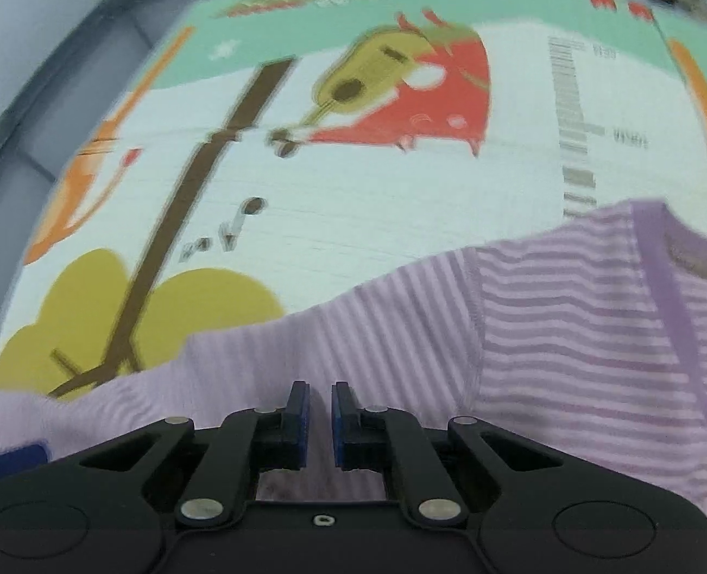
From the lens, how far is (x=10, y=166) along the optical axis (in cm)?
93.6

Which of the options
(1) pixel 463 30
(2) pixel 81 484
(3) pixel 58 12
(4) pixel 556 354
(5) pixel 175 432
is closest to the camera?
(2) pixel 81 484

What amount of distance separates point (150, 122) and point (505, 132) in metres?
0.321

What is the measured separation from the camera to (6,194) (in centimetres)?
94.9

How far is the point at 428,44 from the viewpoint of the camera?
11.60 inches

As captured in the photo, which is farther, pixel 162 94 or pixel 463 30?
pixel 162 94

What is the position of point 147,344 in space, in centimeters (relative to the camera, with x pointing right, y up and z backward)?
(-12.3, -3.5, -21.9)

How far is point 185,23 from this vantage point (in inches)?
16.91

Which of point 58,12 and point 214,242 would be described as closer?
point 214,242

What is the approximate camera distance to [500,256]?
7.17 inches

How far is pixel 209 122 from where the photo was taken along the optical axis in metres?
0.309

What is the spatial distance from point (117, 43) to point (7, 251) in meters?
0.932

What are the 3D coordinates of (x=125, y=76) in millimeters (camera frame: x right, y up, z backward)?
(-933, 888, -1317)

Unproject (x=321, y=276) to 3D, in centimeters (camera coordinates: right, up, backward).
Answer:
(-1.6, 0.5, -21.0)

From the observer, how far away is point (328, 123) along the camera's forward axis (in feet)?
0.891

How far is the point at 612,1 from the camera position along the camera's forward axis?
282 millimetres

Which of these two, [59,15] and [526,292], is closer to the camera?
[526,292]

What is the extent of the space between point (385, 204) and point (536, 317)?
103 mm

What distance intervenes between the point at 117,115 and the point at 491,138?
39.0cm

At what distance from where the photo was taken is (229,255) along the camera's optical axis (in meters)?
0.230

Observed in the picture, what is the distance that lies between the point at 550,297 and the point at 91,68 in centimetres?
168.4

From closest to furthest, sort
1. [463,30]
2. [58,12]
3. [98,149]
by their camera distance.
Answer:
1. [463,30]
2. [98,149]
3. [58,12]

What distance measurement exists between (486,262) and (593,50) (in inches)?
9.93
